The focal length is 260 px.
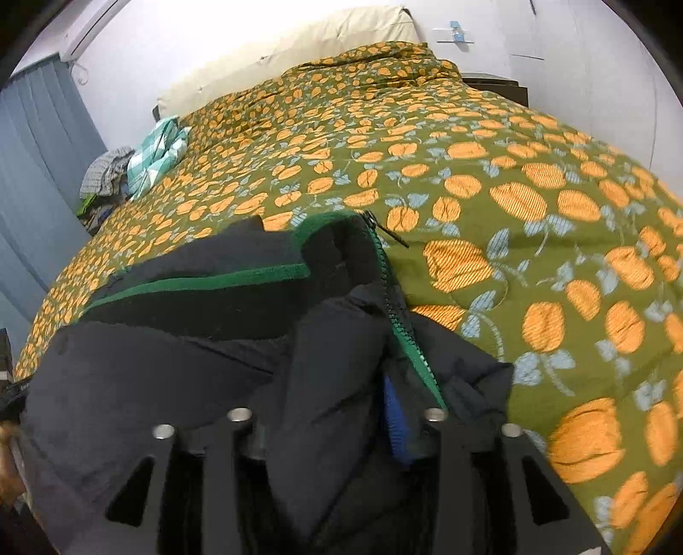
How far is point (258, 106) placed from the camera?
904mm

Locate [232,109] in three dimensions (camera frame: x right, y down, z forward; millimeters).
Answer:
(-498, -905, 972)

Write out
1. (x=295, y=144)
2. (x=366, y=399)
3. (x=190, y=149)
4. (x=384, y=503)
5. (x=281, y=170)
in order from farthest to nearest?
(x=190, y=149), (x=295, y=144), (x=281, y=170), (x=366, y=399), (x=384, y=503)

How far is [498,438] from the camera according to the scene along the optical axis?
0.061 metres

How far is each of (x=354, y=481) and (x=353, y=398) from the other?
0.030 m

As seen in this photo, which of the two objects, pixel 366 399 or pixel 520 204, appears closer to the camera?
pixel 366 399

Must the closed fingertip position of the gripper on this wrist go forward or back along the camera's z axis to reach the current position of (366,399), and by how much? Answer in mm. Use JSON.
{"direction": "back", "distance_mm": 41}

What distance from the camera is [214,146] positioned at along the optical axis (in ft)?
2.665

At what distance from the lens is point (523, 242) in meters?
0.145

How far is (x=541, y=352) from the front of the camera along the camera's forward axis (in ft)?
0.331

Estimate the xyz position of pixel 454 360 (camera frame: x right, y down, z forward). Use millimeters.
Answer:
(54, 30, 107)

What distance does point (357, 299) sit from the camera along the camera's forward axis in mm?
114

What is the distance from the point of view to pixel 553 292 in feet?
0.382

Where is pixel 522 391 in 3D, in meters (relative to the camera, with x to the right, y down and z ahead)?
(0.090, 0.046, 0.096)

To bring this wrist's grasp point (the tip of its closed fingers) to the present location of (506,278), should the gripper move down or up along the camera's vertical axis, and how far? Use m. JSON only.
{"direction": "up", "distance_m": 0.047}

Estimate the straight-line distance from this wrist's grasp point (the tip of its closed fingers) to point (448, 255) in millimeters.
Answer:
105

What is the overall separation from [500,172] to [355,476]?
256 mm

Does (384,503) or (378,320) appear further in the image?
(378,320)

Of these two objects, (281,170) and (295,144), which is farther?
(295,144)

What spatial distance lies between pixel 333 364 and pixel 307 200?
221 mm

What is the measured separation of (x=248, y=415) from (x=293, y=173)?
33.9cm

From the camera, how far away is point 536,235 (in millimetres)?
141

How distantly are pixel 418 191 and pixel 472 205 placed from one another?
5.2cm

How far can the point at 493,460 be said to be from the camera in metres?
0.056

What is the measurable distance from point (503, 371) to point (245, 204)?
345 mm

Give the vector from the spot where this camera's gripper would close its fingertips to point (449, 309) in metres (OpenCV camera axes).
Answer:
(0.066, -0.028, 0.015)

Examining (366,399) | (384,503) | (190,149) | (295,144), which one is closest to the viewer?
(384,503)
